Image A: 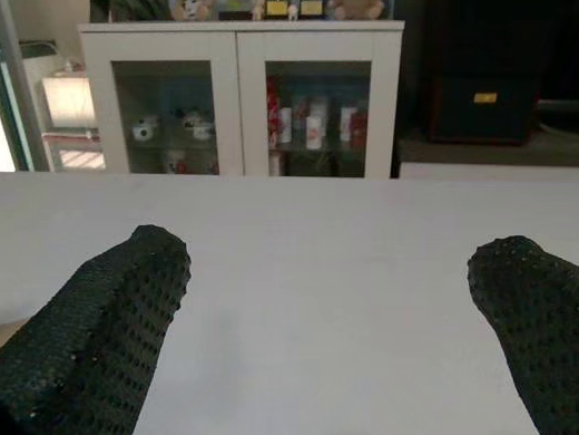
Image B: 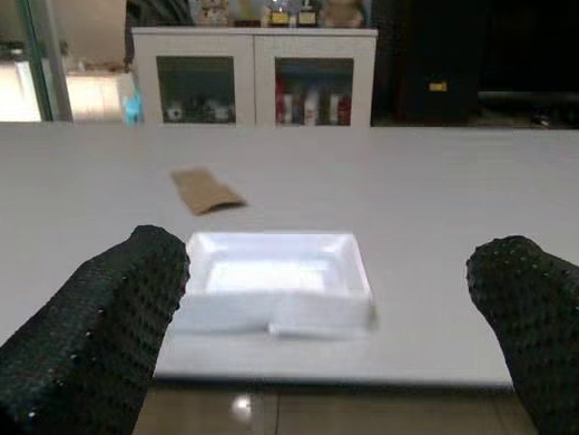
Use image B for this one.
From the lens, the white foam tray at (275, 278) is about 0.388 m away.
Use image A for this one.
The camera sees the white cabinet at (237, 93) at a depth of 0.982 m.
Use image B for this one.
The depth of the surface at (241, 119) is 1.281 m.
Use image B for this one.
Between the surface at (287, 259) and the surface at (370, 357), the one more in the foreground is the surface at (370, 357).
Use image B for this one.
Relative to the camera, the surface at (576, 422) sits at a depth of 0.070 m.
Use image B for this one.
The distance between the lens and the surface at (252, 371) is 0.285 m.
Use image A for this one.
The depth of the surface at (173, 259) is 0.091 m.
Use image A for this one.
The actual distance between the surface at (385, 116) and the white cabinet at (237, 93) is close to 0.325 m.
